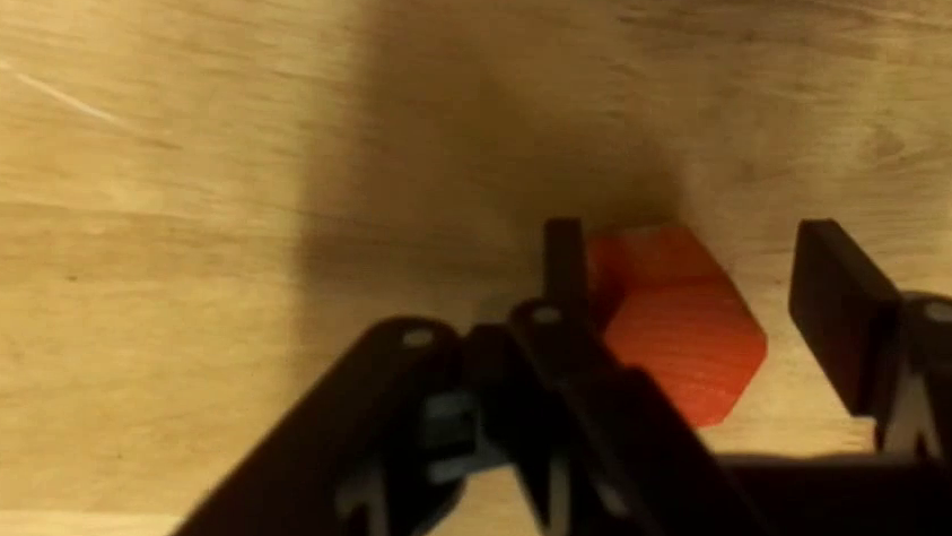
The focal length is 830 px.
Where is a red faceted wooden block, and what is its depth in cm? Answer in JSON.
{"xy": [684, 339], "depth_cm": 15.5}
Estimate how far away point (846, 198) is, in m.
0.188
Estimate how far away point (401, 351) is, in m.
0.112
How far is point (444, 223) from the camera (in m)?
0.176
